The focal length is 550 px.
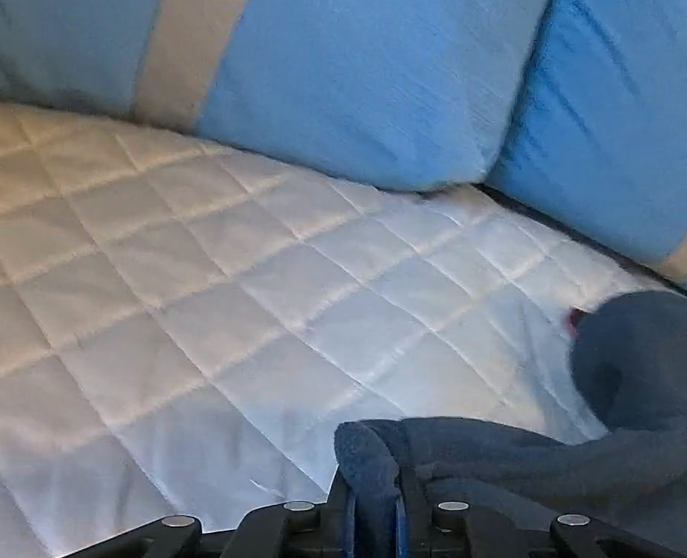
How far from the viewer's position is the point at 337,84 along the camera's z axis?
266 millimetres

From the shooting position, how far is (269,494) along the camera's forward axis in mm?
192

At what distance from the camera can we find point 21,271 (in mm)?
208

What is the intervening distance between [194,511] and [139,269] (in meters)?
0.111

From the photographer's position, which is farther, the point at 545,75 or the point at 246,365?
the point at 545,75

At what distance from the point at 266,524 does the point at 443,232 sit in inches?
10.71

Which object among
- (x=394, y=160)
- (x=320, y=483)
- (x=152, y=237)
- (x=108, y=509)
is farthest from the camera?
(x=394, y=160)

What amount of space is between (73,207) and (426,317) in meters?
0.187

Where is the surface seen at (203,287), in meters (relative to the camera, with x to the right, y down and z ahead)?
(-0.063, 0.003, 0.244)

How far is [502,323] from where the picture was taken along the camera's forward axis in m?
0.303

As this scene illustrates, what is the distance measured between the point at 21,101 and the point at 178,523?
27.0cm

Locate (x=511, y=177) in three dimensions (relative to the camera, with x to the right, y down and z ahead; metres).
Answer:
(0.107, -0.067, 0.341)

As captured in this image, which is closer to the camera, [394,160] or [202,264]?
[202,264]

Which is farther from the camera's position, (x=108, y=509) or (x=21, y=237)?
(x=21, y=237)

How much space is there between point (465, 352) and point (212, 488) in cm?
15.1

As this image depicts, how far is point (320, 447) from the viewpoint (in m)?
0.213

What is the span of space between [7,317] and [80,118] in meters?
0.135

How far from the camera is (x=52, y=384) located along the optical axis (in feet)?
0.603

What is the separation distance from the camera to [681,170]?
0.323 metres

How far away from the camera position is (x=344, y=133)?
28.3 centimetres

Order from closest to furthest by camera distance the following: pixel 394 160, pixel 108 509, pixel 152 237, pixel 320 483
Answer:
pixel 108 509 → pixel 320 483 → pixel 152 237 → pixel 394 160

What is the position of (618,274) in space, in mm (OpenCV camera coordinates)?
(201, -8, 369)

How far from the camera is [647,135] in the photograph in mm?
313
